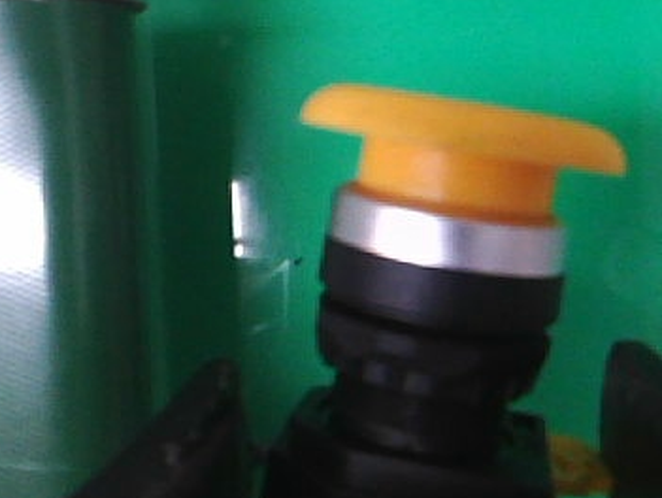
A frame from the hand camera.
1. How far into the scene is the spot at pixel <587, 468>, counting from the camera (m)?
Maybe 0.124 m.
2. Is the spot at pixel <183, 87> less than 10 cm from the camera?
no
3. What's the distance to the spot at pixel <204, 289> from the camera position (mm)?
About 212 mm from the camera.
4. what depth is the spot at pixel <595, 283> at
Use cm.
21.3 cm from the camera.
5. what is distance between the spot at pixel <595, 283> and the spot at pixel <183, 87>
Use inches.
Just about 4.1 in.
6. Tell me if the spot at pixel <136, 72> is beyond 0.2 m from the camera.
no
